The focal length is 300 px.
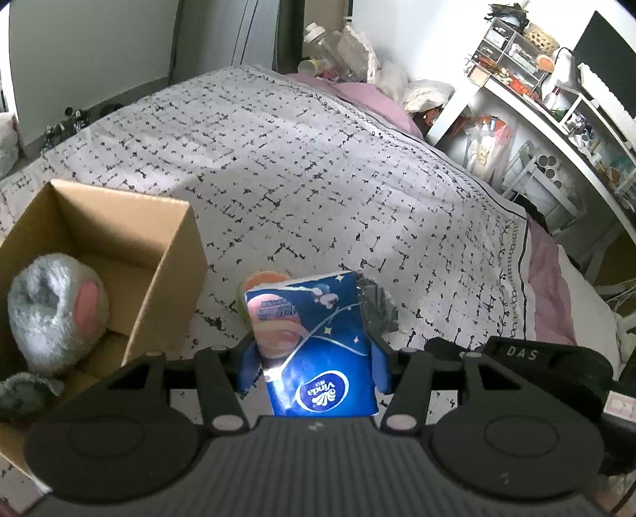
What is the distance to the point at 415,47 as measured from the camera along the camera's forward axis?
77.9cm

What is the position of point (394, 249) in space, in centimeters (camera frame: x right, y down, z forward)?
(9.4, -1.8, 33.6)

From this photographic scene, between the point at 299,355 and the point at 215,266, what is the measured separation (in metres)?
0.17

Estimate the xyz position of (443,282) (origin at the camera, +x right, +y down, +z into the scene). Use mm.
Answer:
(154, 20, 330)

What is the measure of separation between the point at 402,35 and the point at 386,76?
30.8 cm

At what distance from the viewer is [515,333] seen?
330mm

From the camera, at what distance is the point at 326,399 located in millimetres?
119

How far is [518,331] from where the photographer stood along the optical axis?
335 millimetres

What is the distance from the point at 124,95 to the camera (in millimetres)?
1072

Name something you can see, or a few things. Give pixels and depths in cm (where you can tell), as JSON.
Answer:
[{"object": "cluttered desk", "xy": [536, 111], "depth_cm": 42.2}, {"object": "grey patterned blanket", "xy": [298, 158], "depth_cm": 40.6}, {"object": "blue tissue pack", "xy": [313, 341], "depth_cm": 12.3}, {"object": "open cardboard box", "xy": [158, 254]}]

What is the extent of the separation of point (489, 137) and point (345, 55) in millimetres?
503

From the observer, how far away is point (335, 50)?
68.3cm

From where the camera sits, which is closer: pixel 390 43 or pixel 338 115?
pixel 338 115

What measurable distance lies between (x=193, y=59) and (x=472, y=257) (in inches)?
61.07

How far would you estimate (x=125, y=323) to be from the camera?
0.669 ft

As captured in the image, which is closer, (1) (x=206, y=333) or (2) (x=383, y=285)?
(1) (x=206, y=333)

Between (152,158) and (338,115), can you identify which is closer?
(152,158)

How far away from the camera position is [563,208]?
0.76 metres
